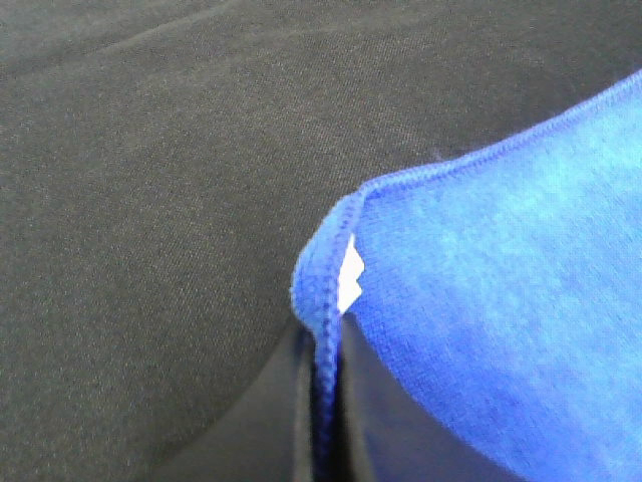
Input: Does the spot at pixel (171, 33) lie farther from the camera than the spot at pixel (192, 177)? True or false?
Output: True.
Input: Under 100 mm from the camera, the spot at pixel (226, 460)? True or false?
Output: True.
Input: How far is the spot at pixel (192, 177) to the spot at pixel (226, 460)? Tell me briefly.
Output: Approximately 240 mm.
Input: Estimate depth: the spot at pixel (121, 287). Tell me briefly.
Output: I'd estimate 254 mm.
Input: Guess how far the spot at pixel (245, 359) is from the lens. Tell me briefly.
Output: It's about 223 mm away.
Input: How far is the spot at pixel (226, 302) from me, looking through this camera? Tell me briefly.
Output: 241 mm, roughly.
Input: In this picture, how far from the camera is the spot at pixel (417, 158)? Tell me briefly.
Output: The spot at pixel (417, 158) sits about 276 mm away.
